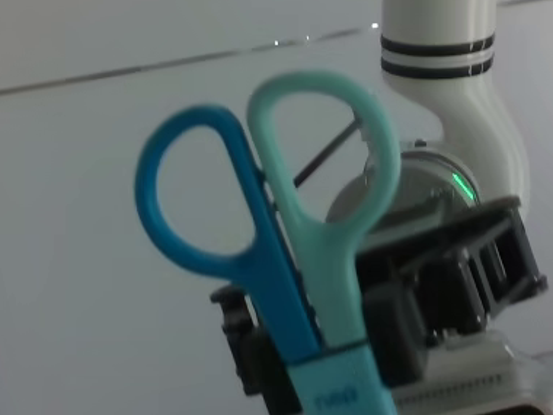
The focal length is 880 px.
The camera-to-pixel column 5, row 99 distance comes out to 0.75 metres.
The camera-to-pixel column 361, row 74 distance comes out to 0.82 metres.
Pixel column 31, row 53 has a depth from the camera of 0.74 metres.
